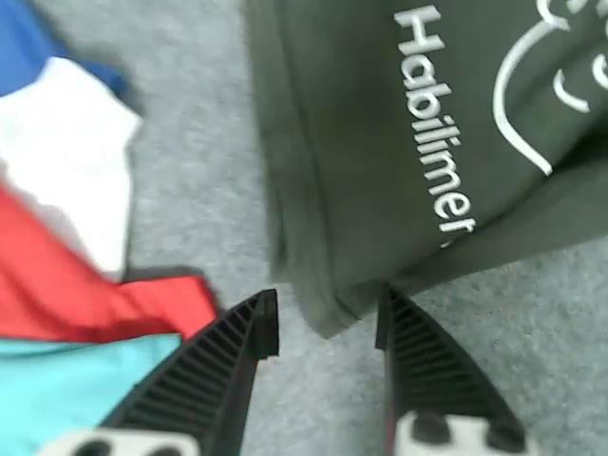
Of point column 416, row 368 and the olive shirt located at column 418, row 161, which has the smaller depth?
point column 416, row 368

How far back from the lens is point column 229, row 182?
~220 mm

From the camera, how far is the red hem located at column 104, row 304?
~209 mm

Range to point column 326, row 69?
~214 mm

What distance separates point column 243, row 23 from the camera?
~218 mm

